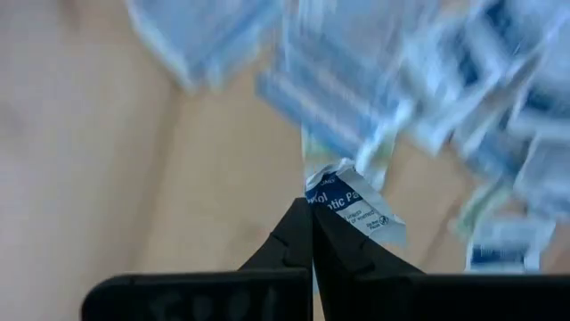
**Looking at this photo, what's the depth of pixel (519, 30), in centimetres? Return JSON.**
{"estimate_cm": 15.6}

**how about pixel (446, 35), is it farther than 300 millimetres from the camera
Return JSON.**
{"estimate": false}

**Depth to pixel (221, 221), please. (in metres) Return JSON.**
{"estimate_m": 0.191}

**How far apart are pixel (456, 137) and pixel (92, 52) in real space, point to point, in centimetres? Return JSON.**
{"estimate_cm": 21.7}

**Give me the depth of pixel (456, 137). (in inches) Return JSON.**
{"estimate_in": 6.7}

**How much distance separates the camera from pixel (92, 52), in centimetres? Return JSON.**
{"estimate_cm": 16.2}

